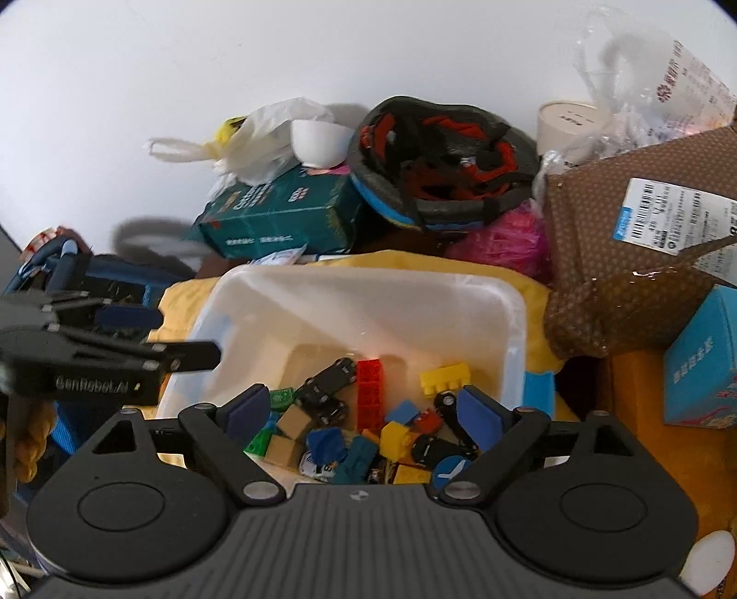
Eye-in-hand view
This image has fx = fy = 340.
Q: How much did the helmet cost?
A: The photo can't show what the helmet cost.
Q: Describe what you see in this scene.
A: A pale plastic bin holding colourful blocks and small dark parts sits in front of a gripper with two black jaws. Behind and around it are assorted household items, including a helmet, boxes and plastic bags. A plain light wall fills the background.
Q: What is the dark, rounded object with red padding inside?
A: A helmet, seen from the inside.
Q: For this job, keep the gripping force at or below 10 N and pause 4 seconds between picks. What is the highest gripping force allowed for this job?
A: The highest gripping force allowed is 10 N.
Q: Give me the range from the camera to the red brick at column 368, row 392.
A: 34.4cm
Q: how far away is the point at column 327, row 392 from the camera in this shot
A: 35.4cm
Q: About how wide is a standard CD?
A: About 12 centimetres across.
